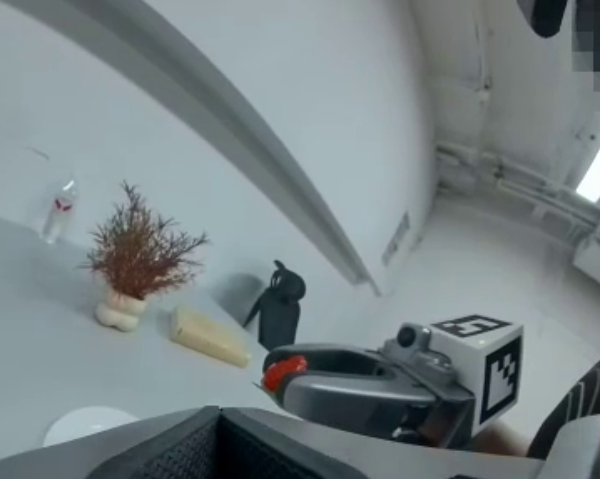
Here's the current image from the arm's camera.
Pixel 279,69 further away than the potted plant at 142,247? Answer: Yes
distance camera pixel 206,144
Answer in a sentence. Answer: The z-distance from the camera to pixel 206,144 is 95.2 cm.
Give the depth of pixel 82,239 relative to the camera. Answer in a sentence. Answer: In camera coordinates, pixel 82,239 has a depth of 65.0 cm.
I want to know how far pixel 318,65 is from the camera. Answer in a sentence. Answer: The picture puts pixel 318,65 at a depth of 109.8 cm.
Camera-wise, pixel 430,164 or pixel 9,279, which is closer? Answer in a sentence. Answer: Comparing pixel 430,164 and pixel 9,279, the smaller distance from the camera belongs to pixel 9,279.
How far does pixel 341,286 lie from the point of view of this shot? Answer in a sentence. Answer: By my estimate, pixel 341,286 is 247.8 cm from the camera.
